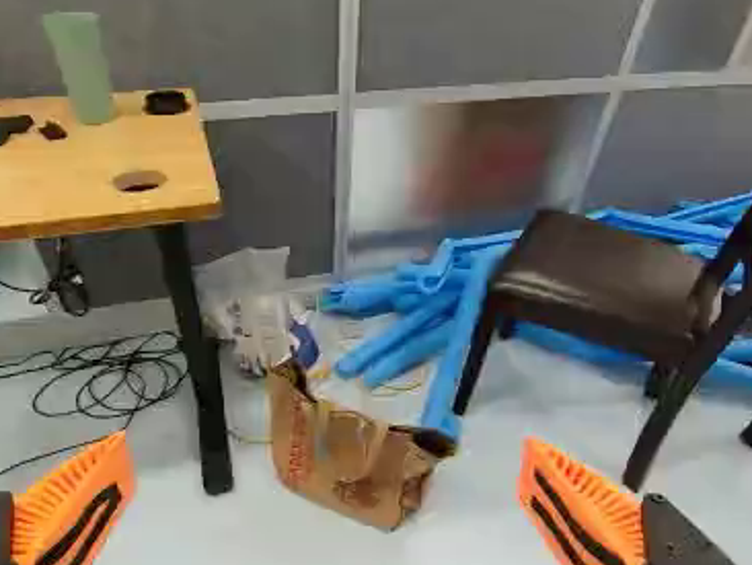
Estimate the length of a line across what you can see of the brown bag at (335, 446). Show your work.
Physical size ≈ 34.3 cm
Edge pixels: (273, 417), (424, 489)
Apparent size = √((424 − 273)² + (489 − 417)²) = 167 px
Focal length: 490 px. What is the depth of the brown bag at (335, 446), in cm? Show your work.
Distance from the camera = focal length × physical size ÷ apparent size = 490 × 34.3 ÷ 167 = 100.6 cm
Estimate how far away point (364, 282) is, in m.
1.578
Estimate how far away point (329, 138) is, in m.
1.293
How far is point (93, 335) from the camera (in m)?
1.462
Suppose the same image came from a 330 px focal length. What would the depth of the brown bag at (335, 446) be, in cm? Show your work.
Distance from the camera = focal length × physical size ÷ apparent size = 330 × 34.3 ÷ 167 = 67.8 cm
